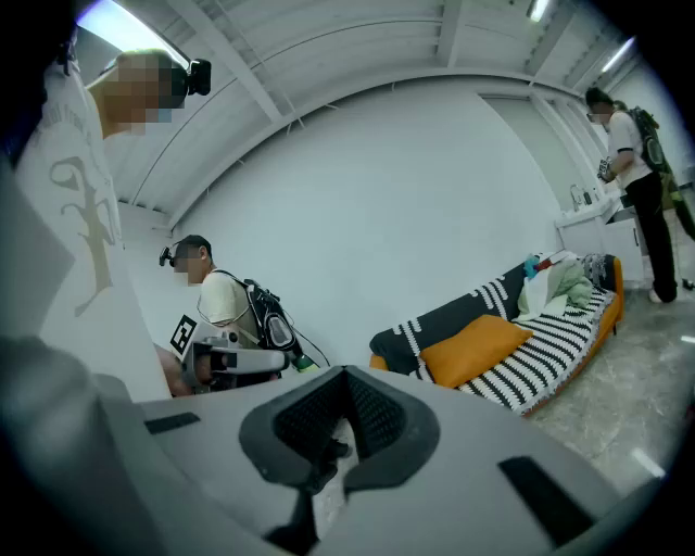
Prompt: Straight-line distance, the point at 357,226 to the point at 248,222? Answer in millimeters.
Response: 1075 mm

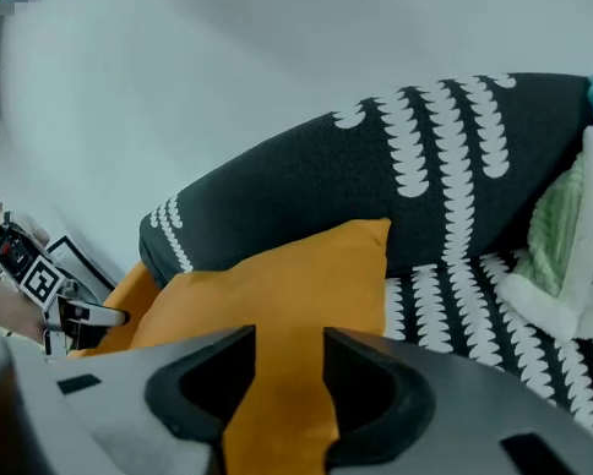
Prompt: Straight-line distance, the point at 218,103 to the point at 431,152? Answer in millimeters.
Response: 395 mm

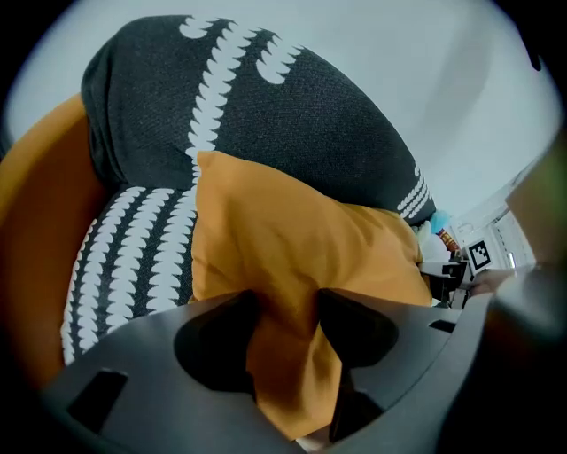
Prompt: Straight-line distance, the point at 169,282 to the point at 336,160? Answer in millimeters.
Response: 350 mm

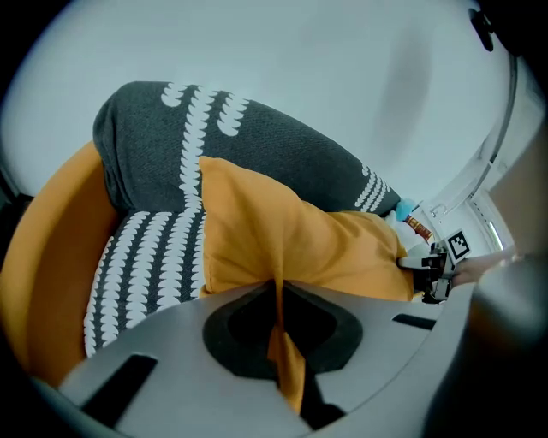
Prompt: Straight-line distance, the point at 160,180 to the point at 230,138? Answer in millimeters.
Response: 191 mm

